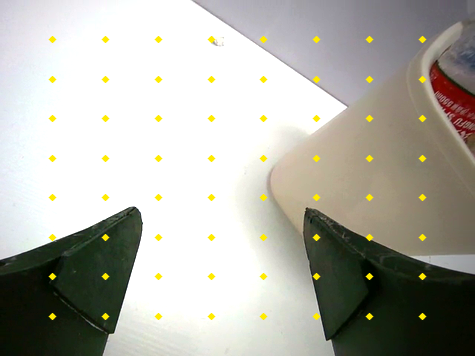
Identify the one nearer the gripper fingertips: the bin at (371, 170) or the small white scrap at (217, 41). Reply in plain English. Of the two candidates, the bin at (371, 170) and the small white scrap at (217, 41), the one nearest the TCP is the bin.
